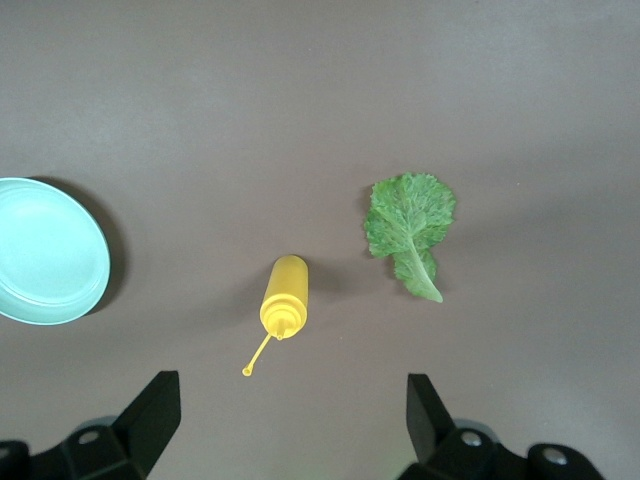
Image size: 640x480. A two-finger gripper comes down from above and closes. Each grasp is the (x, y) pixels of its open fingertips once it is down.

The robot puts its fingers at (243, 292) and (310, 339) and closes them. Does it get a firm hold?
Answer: Yes

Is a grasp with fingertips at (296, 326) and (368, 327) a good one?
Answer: No

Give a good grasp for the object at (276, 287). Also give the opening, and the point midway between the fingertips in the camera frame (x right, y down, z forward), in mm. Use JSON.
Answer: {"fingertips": [[243, 305], [316, 332]], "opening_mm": 81, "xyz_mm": [-44, 80, 403]}

